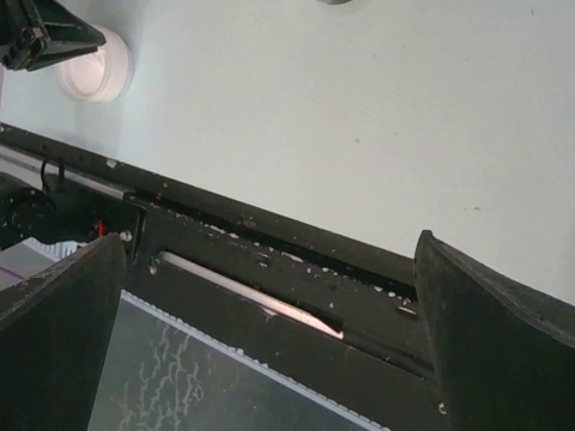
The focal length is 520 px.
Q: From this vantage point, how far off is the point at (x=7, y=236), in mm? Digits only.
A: 543
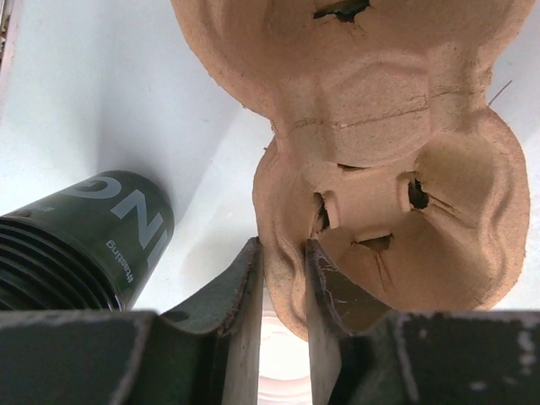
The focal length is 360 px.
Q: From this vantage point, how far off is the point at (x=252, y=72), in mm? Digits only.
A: 119
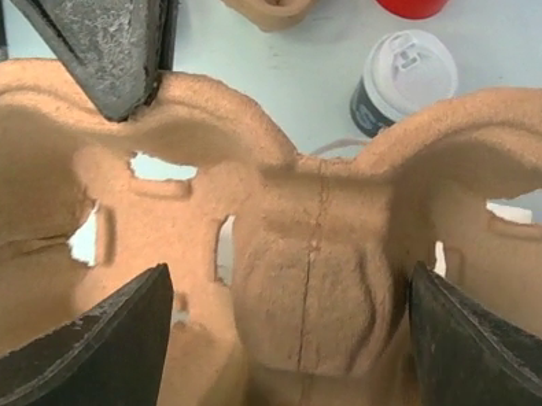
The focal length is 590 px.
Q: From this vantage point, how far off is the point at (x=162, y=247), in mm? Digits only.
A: 177
